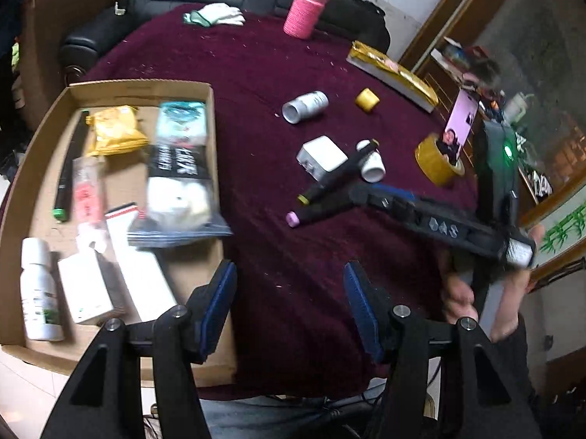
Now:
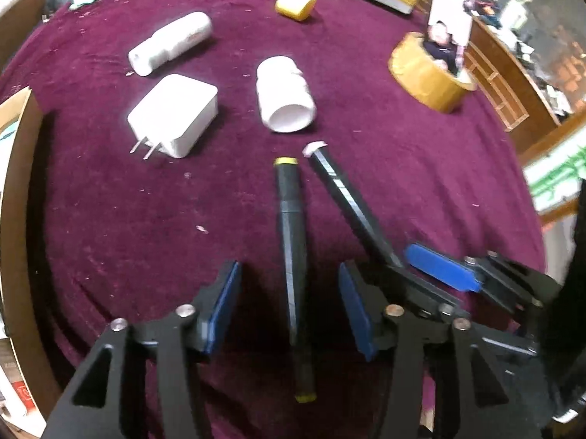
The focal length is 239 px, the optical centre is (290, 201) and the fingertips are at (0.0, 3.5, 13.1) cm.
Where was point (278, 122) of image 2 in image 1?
[368, 175]
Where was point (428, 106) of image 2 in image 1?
[433, 183]
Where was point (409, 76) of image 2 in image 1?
[425, 162]
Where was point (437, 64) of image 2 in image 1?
[443, 157]
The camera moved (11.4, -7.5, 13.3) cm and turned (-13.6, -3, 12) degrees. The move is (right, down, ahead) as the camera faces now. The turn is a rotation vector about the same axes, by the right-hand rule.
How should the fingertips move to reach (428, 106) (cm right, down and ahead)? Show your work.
Match in image 1: (433, 183)
Lens distortion: too large to triangulate
Depth ≈ 23.0 cm
Right of the camera ≈ 16.3 cm
Down from the camera ≈ -11.2 cm
Offset = (right, down, depth) − fingertips = (16.3, -11.2, 23.0) − (0.0, 3.5, 13.1) = (16.3, -14.7, 9.9) cm
Would the fingertips close on that exact spot? no
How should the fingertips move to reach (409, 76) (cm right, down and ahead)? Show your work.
Match in image 1: (425, 162)
Lens distortion: too large to triangulate
Depth ≈ 21.9 cm
Right of the camera ≈ 13.5 cm
Down from the camera ≈ -14.2 cm
Offset = (right, down, depth) − fingertips = (13.5, -14.2, 21.9) − (0.0, 3.5, 13.1) = (13.5, -17.7, 8.8) cm
Would the fingertips close on that exact spot? no
